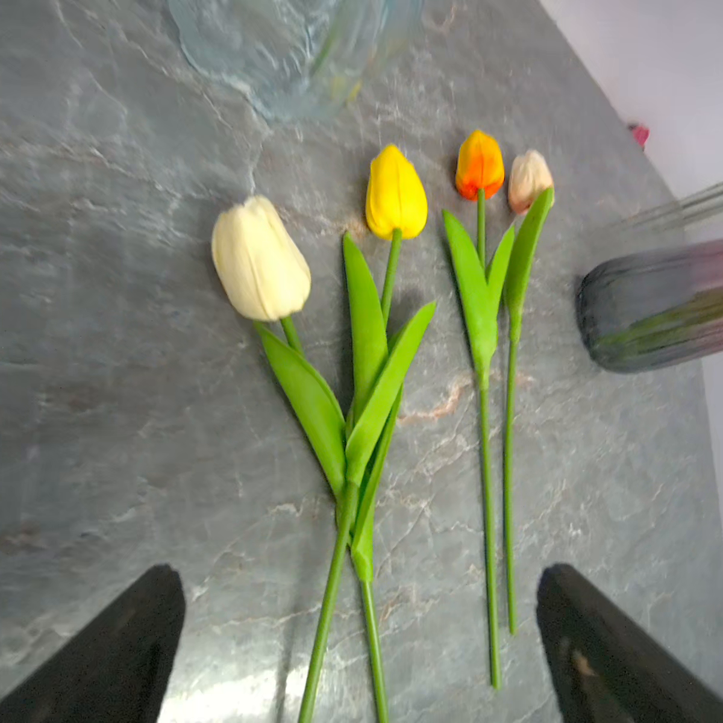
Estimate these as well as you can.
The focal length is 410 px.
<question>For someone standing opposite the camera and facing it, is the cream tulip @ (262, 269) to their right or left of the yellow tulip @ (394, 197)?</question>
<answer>Right</answer>
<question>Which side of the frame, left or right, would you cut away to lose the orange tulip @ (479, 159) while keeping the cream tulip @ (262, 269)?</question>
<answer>Right</answer>
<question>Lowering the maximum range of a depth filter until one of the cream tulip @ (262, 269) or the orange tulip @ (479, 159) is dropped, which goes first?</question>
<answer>The orange tulip</answer>
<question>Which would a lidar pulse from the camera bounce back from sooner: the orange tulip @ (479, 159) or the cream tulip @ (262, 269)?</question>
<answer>The cream tulip</answer>
